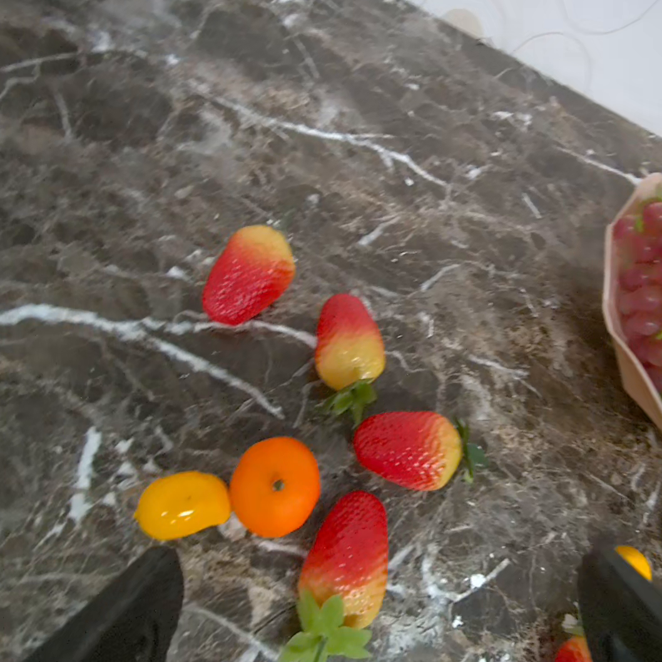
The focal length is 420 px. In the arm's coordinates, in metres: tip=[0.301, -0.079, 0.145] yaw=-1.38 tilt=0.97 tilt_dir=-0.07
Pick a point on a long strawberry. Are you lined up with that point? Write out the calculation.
Long strawberry: at (343, 575)
Spot straight below the gripper: (280, 565)
Offset right in the image ≈ 0.024 m
Offset up in the image ≈ -0.004 m
Image right, in the arm's axes = (cos(yaw), sin(yaw)) = (cos(-1.38), sin(-1.38)) = (0.190, -0.982)
Image up, in the arm's axes = (-sin(yaw), cos(yaw)) = (0.982, 0.190)
Move = offset right · image right + offset up · image up = 0.024 · (0.190, -0.982) + (-0.004) · (0.982, 0.190) = (0.001, -0.024) m
Goal = tip + move = (0.301, -0.079) + (0.001, -0.024) = (0.302, -0.103) m
Length of the move = √(0.001² + (-0.024)²) = 0.024 m
Lined up (within 0.02 m)? 0.024 ≥ 0.02, so no
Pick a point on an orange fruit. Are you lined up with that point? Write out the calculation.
Orange fruit: at (276, 476)
Spot straight below the gripper: (280, 565)
Offset right in the image ≈ -0.009 m
Offset up in the image ≈ 0.035 m
Image right, in the arm's axes = (cos(yaw), sin(yaw)) = (cos(-1.38), sin(-1.38)) = (0.190, -0.982)
Image up, in the arm's axes = (-sin(yaw), cos(yaw)) = (0.982, 0.190)
Move = offset right · image right + offset up · image up = -0.009 · (0.190, -0.982) + 0.035 · (0.982, 0.190) = (0.033, 0.015) m
Goal = tip + move = (0.301, -0.079) + (0.033, 0.015) = (0.334, -0.064) m
Length of the move = √(0.033² + 0.015²) = 0.036 m
Lined up (within 0.02 m)? 0.036 ≥ 0.02, so no
